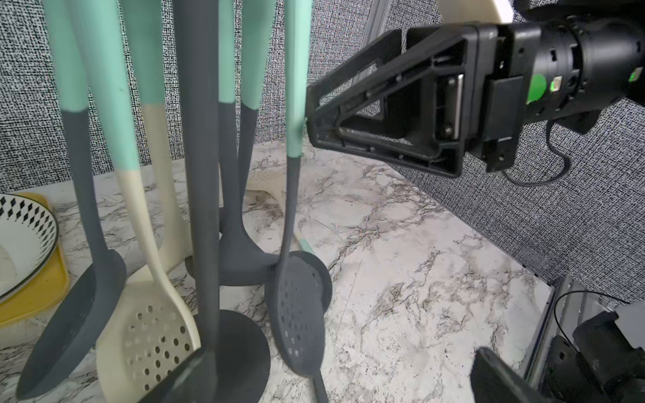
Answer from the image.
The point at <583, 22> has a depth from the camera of 15.1 cm.
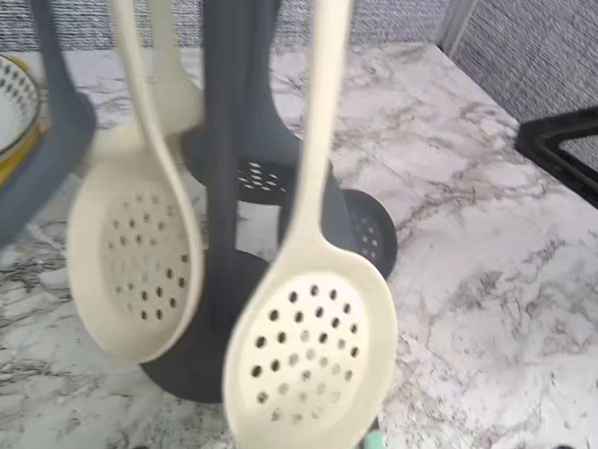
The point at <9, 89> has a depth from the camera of 44.2 cm.
